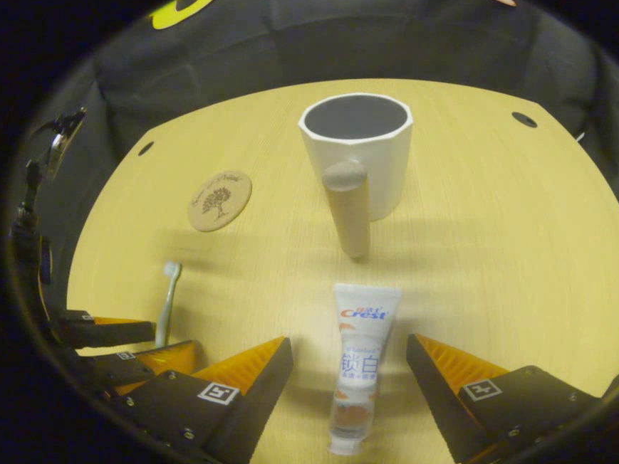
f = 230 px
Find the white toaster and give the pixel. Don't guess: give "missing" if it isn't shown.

missing

Locate the toothpaste and estimate the distance from the camera (centimetres). Don't guess: give "missing" if it isn't shown.

x=357, y=359, 12.8 cm

Compare the depth of the surface at x=257, y=378 and the surface at x=489, y=185. Which is farther?

the surface at x=489, y=185

